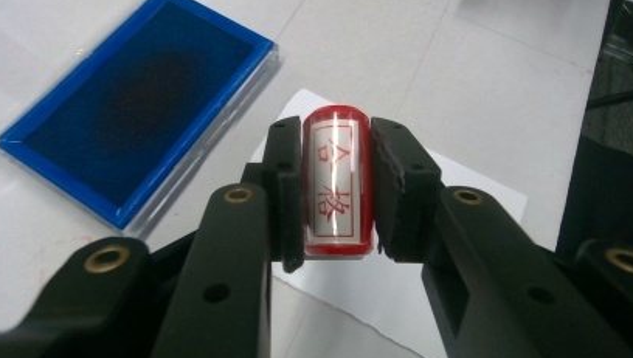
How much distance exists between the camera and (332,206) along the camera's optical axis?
10.2cm

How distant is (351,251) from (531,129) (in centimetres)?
17.3

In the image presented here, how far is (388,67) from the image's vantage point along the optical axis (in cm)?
21.9

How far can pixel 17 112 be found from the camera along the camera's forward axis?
0.628 feet

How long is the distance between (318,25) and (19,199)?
0.203m

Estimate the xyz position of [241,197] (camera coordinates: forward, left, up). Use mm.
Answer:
(82, 18, -5)

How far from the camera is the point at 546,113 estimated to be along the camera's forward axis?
0.216 metres

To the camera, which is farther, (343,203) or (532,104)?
(532,104)

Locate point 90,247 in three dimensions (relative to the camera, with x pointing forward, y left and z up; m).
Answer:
(0.064, 0.043, -0.013)

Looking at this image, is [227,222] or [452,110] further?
[452,110]

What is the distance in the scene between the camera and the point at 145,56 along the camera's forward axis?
0.633 ft

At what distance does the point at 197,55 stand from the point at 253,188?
14.6 cm

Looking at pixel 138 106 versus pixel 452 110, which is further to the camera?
pixel 452 110

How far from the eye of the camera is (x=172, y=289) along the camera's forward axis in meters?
0.069

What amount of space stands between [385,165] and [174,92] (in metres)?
0.141

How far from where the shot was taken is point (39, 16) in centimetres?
21.5

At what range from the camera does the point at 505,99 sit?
0.218 meters

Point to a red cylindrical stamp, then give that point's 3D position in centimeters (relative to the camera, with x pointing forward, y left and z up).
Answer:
[335,182], at (10.3, -0.6, -0.1)
